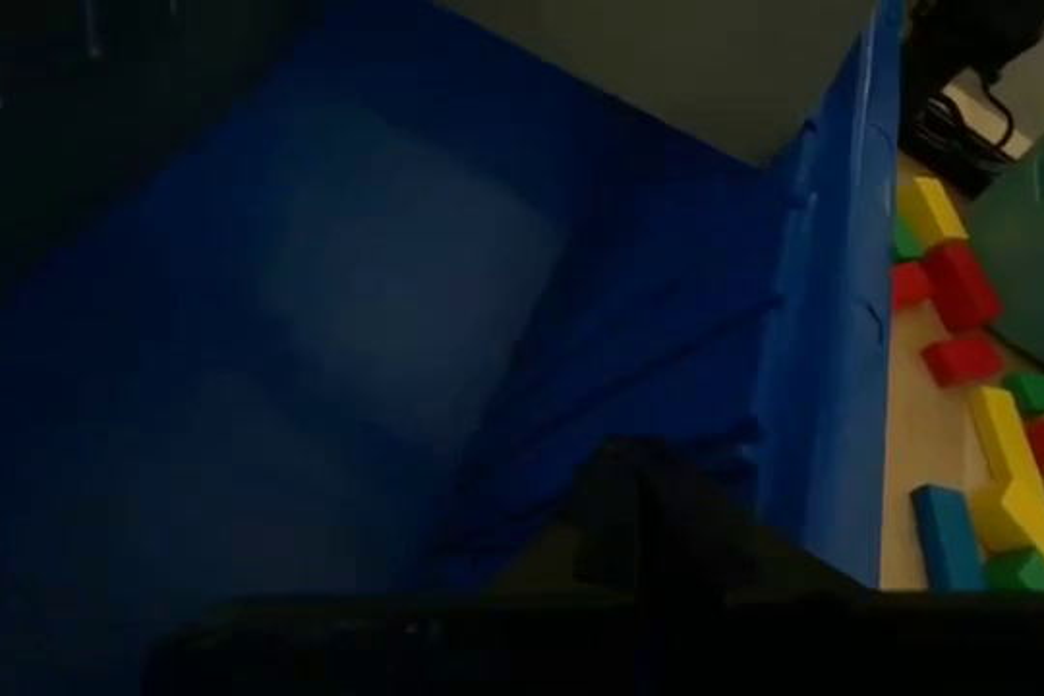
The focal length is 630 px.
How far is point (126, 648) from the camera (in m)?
0.148
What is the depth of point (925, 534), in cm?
33.1
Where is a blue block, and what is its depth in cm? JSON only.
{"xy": [944, 522], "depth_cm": 32.8}
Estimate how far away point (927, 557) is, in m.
0.326
